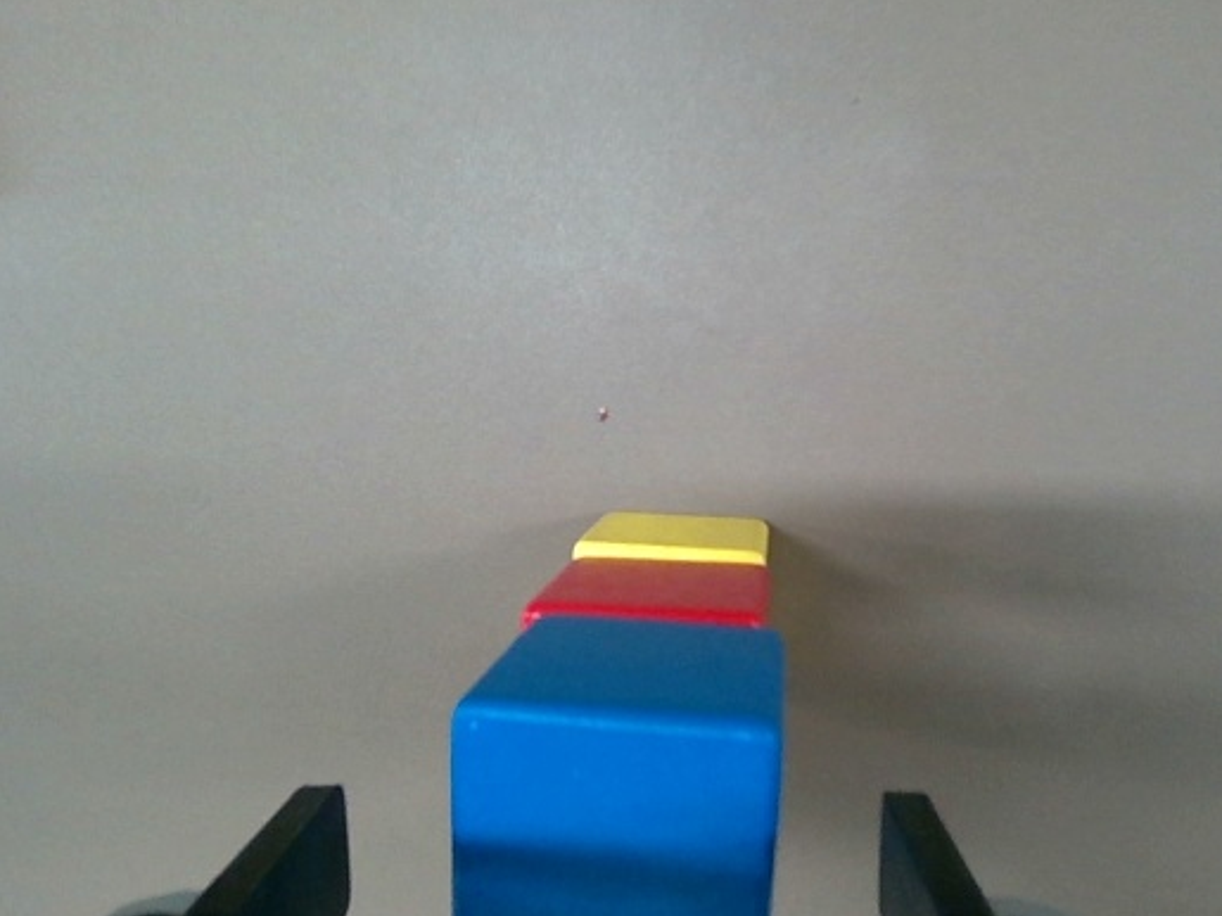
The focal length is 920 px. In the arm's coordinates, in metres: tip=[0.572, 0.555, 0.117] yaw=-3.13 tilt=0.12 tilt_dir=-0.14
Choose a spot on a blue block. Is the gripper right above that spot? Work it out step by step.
Blue block: at (613, 729)
Going straight down, the gripper lands at: (624, 817)
Gap right in the picture ≈ 0.005 m
Gap up in the picture ≈ 0.028 m
Picture right, in the arm's axes = (cos(yaw), sin(yaw)) = (cos(-3.13), sin(-3.13)) = (-1.000, -0.012)
Picture up, in the arm's axes = (-sin(yaw), cos(yaw)) = (0.012, -1.000)
Move = gap right × picture right + gap up × picture up = 0.005 × (-1.000, -0.012) + 0.028 × (0.012, -1.000) = (-0.005, -0.028) m
New position = tip + move = (0.572, 0.555) + (-0.005, -0.028) = (0.567, 0.527) m
Length of the move = √((-0.005)² + (-0.028)²) = 0.028 m
Lined up (within 0.02 m)? 0.028 ≥ 0.02, so no
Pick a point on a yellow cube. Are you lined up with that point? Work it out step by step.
Yellow cube: at (672, 537)
Going straight down, the gripper lands at: (624, 817)
Gap right in the picture ≈ -0.002 m
Gap up in the picture ≈ 0.036 m
Picture right, in the arm's axes = (cos(yaw), sin(yaw)) = (cos(-3.13), sin(-3.13)) = (-1.000, -0.012)
Picture up, in the arm's axes = (-sin(yaw), cos(yaw)) = (0.012, -1.000)
Move = gap right × picture right + gap up × picture up = -0.002 × (-1.000, -0.012) + 0.036 × (0.012, -1.000) = (0.002, -0.036) m
New position = tip + move = (0.572, 0.555) + (0.002, -0.036) = (0.574, 0.519) m
Length of the move = √(0.002² + (-0.036)²) = 0.036 m
Lined up (within 0.02 m)? 0.036 ≥ 0.02, so no
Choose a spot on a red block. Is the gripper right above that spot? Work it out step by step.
Red block: at (644, 599)
Going straight down, the gripper lands at: (624, 817)
Gap right in the picture ≈ 0.001 m
Gap up in the picture ≈ 0.036 m
Picture right, in the arm's axes = (cos(yaw), sin(yaw)) = (cos(-3.13), sin(-3.13)) = (-1.000, -0.012)
Picture up, in the arm's axes = (-sin(yaw), cos(yaw)) = (0.012, -1.000)
Move = gap right × picture right + gap up × picture up = 0.001 × (-1.000, -0.012) + 0.036 × (0.012, -1.000) = (-0.001, -0.036) m
New position = tip + move = (0.572, 0.555) + (-0.001, -0.036) = (0.571, 0.519) m
Length of the move = √((-0.001)² + (-0.036)²) = 0.036 m
Lined up (within 0.02 m)? 0.036 ≥ 0.02, so no
